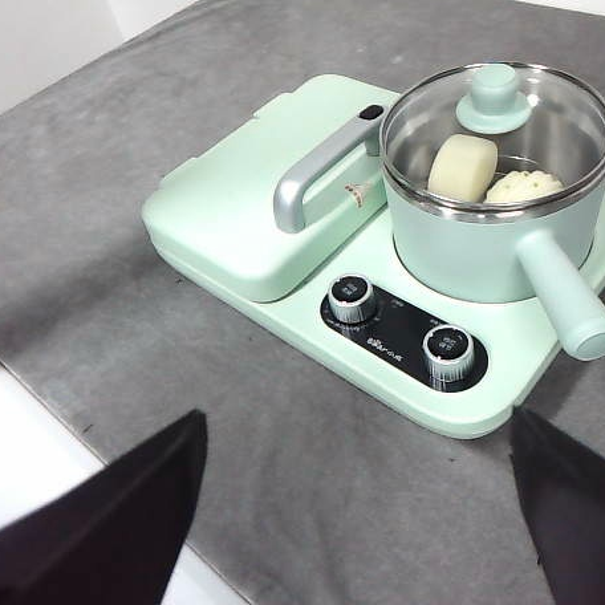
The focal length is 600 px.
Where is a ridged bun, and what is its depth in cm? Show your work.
Pixel: (524, 187)
Edges: (490, 189), (562, 185)
Size in pixels = √((562 − 490)² + (189 − 185)²) = 72 px
True size ≈ 4.7 cm
Depth = focal length × true size / size in pixels = 600 × 4.7 / 72 = 39.2 cm
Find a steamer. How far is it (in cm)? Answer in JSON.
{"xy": [478, 250], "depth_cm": 38.7}
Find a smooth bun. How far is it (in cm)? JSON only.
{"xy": [463, 166], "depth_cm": 42.5}
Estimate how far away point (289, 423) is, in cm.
44.9
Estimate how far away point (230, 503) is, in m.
0.41
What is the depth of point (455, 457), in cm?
41.3
